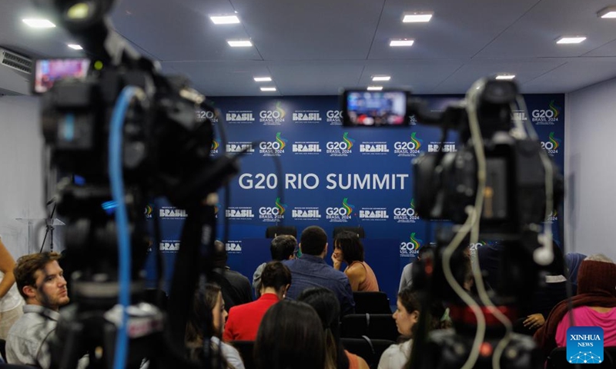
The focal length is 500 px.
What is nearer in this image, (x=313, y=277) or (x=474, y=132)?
(x=474, y=132)

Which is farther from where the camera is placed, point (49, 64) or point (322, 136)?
point (322, 136)

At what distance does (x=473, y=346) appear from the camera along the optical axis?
1045 mm

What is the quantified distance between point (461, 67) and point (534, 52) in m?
0.92

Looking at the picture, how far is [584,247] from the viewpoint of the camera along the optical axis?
720 cm

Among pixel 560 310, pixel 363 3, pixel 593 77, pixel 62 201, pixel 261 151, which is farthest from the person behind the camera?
pixel 261 151

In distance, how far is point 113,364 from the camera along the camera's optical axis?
2.96ft

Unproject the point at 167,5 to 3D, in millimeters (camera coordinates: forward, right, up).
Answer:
(4129, -1151, 1467)

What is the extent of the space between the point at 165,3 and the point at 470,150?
3621 millimetres

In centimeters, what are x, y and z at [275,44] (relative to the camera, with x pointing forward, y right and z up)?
(527, -34, 147)

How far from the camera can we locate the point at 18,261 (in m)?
2.63

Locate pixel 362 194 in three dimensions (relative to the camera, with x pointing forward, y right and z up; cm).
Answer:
(804, 87, -15)

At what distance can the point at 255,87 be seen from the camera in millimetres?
7508

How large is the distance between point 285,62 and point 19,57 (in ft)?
9.65

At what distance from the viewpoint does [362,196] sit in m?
8.03

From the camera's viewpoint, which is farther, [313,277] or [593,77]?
[593,77]

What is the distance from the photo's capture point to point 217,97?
8289 mm

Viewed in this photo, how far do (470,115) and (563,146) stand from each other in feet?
25.4

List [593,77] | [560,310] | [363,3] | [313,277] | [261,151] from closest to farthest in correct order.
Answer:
[560,310] → [313,277] → [363,3] → [593,77] → [261,151]

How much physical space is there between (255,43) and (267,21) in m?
0.72

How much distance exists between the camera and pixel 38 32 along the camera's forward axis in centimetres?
484

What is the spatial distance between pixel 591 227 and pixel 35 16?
7.16m

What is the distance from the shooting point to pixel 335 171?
812 cm
